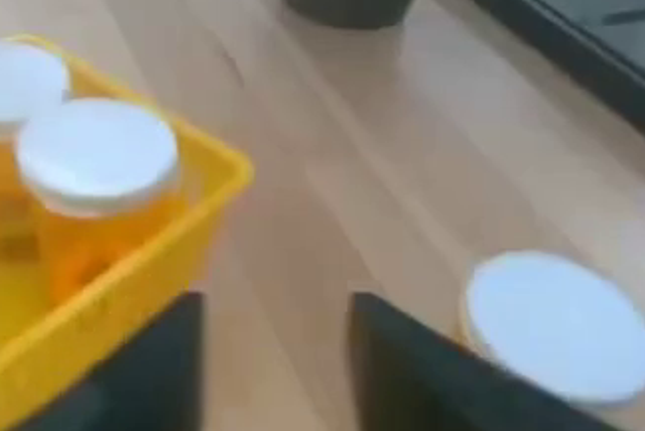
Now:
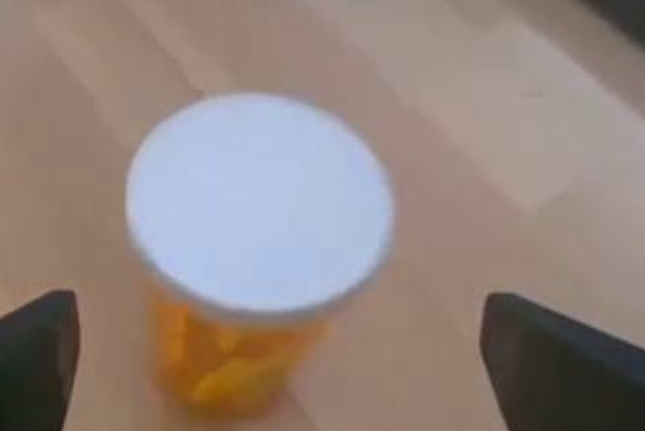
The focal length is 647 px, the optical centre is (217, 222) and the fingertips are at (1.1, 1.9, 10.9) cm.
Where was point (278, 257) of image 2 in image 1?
[586, 365]
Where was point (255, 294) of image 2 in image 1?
[572, 387]
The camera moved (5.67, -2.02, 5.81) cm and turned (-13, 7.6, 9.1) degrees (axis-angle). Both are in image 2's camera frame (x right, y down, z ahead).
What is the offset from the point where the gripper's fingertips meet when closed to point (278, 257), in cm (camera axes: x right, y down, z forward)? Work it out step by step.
In image 1: (586, 365)
Lens distortion: small
Corrected for the turn = (586, 365) rotated by (13, -7.6, -9.1) degrees = (481, 163)
Parallax in x = 481 - 278 = 203 px
Pixels from centre = 481 - 217 = 264 px
Depth = (focal length * move right - pixels from centre * move ahead) / parallax = (647 * 5.67 - 264 * 5.81) / 203 = (3668.49 - 1533.84) / 203 = 2134.65 / 203 = 10.5 cm
Right of the camera = (x - centre x) * depth / focal length = (278 - 217) * 10.5 / 647 = 1.0 cm
Down from the camera = (y - centre y) * depth / focal length = (257 - 222) * 10.5 / 647 = 0.6 cm
Offset = (right, down, depth) - fingertips = (1.0, 0.6, 10.5) - (1.1, 1.9, 10.9) = (-0.1, -1.3, -0.4) cm
Between the fingers? maybe
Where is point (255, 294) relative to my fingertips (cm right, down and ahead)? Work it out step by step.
In image 1: (572, 387)
Lens distortion: small
Corrected for the turn = (572, 387) rotated by (13, -7.6, -9.1) degrees = (470, 185)
Parallax in x = 470 - 255 = 215 px
Pixels from centre = 470 - 217 = 253 px
Depth = (focal length * move right - pixels from centre * move ahead) / parallax = (647 * 5.67 - 253 * 5.81) / 215 = (3668.49 - 1469.93) / 215 = 2198.56 / 215 = 10.2 cm
Right of the camera = (x - centre x) * depth / focal length = (255 - 217) * 10.2 / 647 = 0.6 cm
Down from the camera = (y - centre y) * depth / focal length = (294 - 222) * 10.2 / 647 = 1.1 cm
Offset = (right, down, depth) - fingertips = (0.6, 1.1, 10.2) - (1.1, 1.9, 10.9) = (-0.5, -0.8, -0.7) cm
Between the fingers? yes
